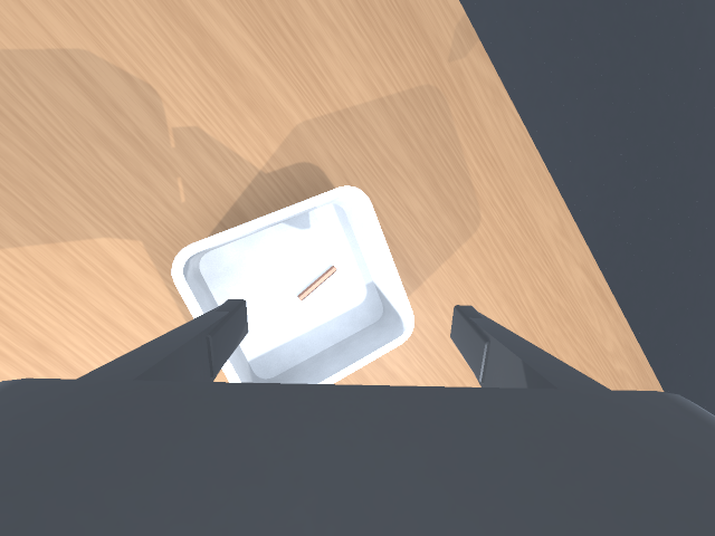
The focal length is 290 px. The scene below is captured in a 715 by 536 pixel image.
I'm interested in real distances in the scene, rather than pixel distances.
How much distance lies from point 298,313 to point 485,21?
1.264 meters

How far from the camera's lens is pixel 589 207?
1.218 metres

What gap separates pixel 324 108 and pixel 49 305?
224 mm

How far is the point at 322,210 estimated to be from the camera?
223 millimetres

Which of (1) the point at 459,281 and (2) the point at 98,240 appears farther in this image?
(1) the point at 459,281

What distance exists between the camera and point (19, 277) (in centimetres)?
17.1

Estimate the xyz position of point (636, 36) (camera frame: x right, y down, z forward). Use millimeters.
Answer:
(1196, -995, 1228)

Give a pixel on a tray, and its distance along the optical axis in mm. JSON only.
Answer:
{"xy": [285, 268], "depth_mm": 217}

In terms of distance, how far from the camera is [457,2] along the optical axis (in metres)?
0.249

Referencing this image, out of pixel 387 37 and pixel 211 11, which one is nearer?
pixel 211 11

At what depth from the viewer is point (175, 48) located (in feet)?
0.614

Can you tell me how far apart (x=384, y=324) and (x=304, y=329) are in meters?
0.064

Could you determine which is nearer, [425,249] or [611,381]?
[425,249]

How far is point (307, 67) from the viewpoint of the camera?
21.4 cm

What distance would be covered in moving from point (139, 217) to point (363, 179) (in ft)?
0.526

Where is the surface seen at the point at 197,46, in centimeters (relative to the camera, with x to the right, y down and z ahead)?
(-10.7, -14.8, 19.1)

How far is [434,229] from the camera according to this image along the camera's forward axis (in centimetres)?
25.9

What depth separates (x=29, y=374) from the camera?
176 mm
